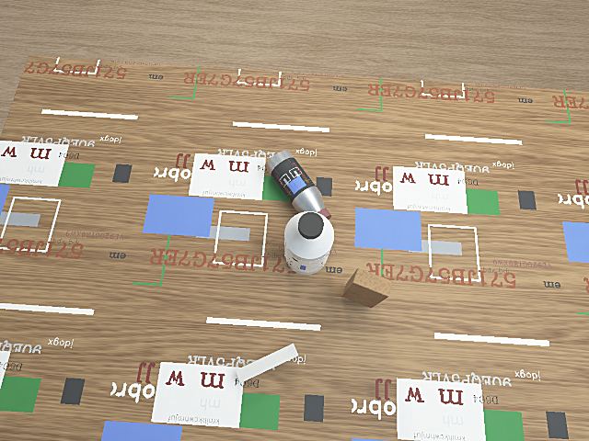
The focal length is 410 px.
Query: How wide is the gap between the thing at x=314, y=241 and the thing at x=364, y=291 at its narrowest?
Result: 4 centimeters
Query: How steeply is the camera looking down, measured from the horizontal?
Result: 71 deg
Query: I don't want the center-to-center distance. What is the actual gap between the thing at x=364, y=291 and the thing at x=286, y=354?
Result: 10 centimeters
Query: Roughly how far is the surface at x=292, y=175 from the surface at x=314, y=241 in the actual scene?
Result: 14 centimeters
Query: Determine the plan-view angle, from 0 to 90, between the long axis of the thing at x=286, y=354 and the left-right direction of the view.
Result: 24 deg
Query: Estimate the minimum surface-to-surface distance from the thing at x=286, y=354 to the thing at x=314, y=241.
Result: 10 centimeters
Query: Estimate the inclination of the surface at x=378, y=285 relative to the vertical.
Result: 90 deg
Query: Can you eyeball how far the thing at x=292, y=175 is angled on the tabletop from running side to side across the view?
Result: 56 deg
